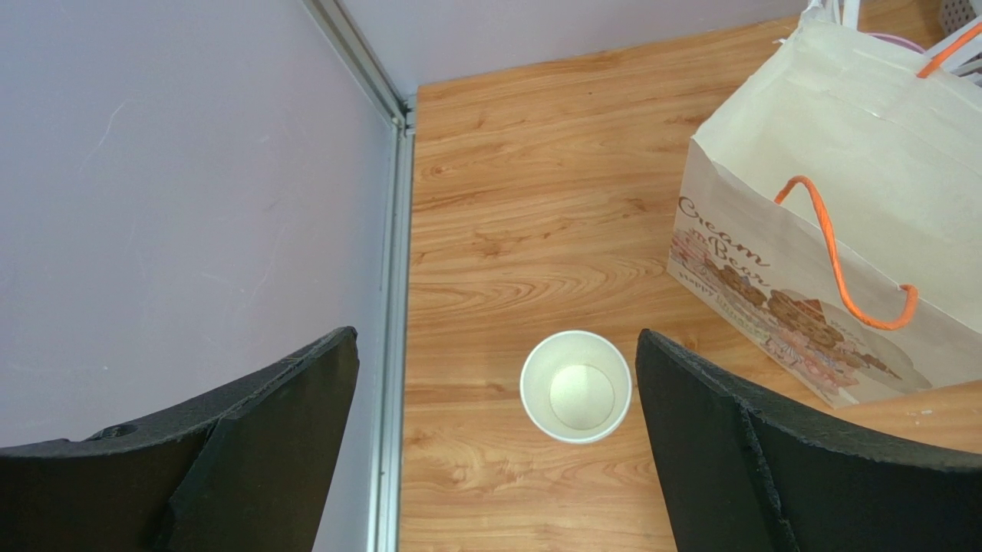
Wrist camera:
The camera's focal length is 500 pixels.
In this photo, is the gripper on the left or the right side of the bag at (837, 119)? Left
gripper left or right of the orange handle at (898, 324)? Left
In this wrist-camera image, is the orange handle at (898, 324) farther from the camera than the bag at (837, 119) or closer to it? Closer
